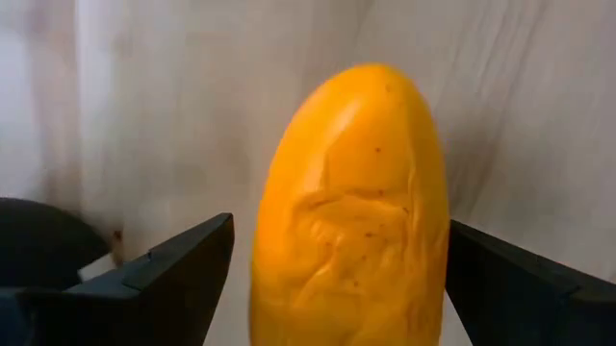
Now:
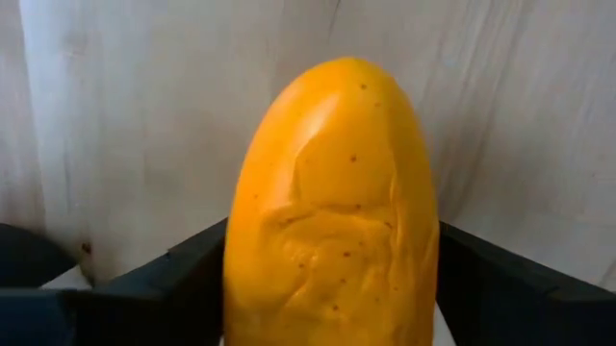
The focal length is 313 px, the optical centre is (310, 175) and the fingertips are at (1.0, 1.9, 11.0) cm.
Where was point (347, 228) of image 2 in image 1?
[370, 212]
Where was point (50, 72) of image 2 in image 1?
[98, 70]
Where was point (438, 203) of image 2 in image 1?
[451, 197]
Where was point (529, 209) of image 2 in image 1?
[537, 209]
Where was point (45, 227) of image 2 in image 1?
[82, 211]
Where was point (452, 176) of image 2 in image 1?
[465, 176]
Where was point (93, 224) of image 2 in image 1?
[125, 211]
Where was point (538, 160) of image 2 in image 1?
[546, 162]
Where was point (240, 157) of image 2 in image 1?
[271, 148]
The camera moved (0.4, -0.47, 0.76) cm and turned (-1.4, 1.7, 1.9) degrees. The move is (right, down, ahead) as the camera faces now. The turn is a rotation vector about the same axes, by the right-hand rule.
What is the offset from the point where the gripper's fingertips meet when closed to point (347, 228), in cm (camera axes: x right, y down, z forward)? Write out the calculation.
Same point in image 1: (370, 212)
Lens distortion: small
Corrected for the turn = (370, 212) rotated by (1.4, -1.7, -1.9) degrees = (361, 202)
Disparity in y = 202 - 228 = -26 px
Pixels from centre = 202 - 175 = 27 px
Depth = (focal length · move down - pixels from centre · move ahead) / disparity = (313 · (-0.47) - 27 · 0.76) / (-26) = (-147.11 - 20.52) / (-26) = -167.63 / (-26) = 6.4 cm
Right of the camera = (x - centre x) · depth / focal length = (347 - 310) · 6.4 / 313 = 0.8 cm
Down from the camera = (y - centre y) · depth / focal length = (228 - 175) · 6.4 / 313 = 1.1 cm
Offset = (right, down, depth) - fingertips = (0.8, 1.1, 6.4) - (1.0, 1.9, 11.0) = (-0.2, -0.8, -4.6) cm
Between the fingers? no
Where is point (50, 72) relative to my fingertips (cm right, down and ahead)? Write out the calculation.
Same point in image 1: (98, 70)
Lens distortion: small
Corrected for the turn = (98, 70) rotated by (1.4, -1.7, -1.9) degrees = (79, 67)
Disparity in x = 79 - 50 = 29 px
Pixels from centre = 79 - 310 = -231 px
Depth = (focal length · move right - pixels from centre · move ahead) / disparity = (313 · 0.4 - (-231) · 0.76) / 29 = (125.2 - (-175.56)) / 29 = 300.76 / 29 = 10.4 cm
Right of the camera ≈ -8.8 cm
Down from the camera ≈ -3.5 cm
Offset = (right, down, depth) - fingertips = (-8.8, -3.5, 10.4) - (1.0, 1.9, 11.0) = (-9.8, -5.4, -0.6) cm
Between the fingers? no
